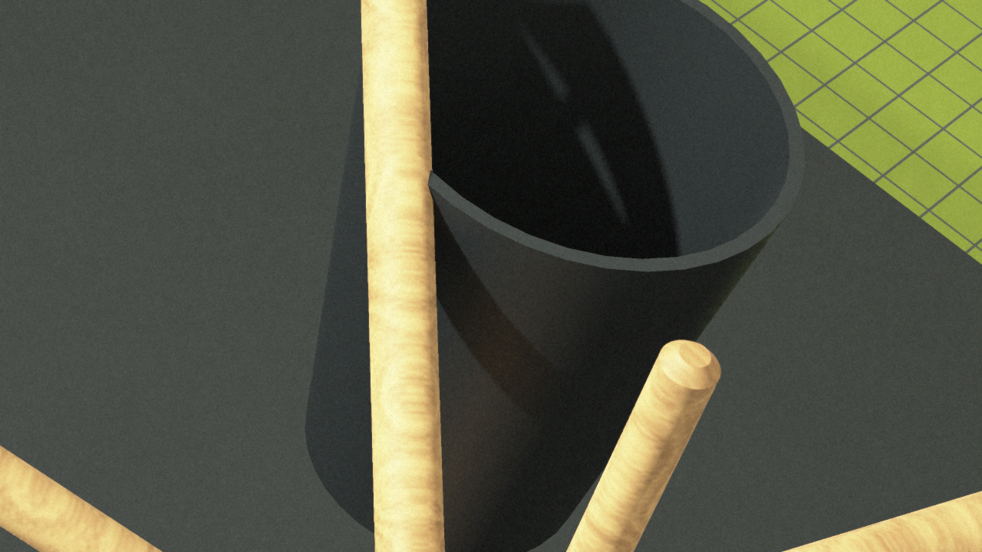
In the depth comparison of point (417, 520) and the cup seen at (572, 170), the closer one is point (417, 520).
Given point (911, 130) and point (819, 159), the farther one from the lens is point (911, 130).
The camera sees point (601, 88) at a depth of 58 cm.
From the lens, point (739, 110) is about 56 cm away.
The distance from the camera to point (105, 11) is 96 cm.
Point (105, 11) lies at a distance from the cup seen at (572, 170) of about 40 cm.
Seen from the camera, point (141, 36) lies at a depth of 95 cm.
